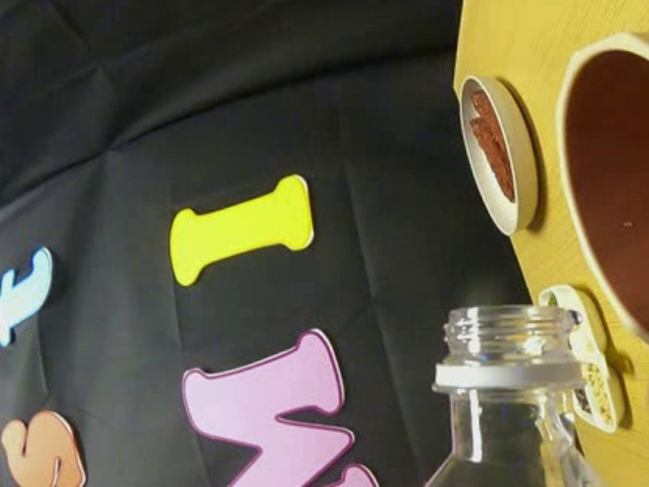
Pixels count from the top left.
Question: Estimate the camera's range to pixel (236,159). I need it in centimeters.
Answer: About 105.2 centimeters

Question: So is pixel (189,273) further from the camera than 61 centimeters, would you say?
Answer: Yes

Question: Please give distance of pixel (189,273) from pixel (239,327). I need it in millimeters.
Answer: About 173 millimeters

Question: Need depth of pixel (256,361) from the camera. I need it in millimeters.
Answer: About 844 millimeters

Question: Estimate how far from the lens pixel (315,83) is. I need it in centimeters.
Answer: About 109.5 centimeters

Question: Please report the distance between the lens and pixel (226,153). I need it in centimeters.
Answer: About 106.9 centimeters

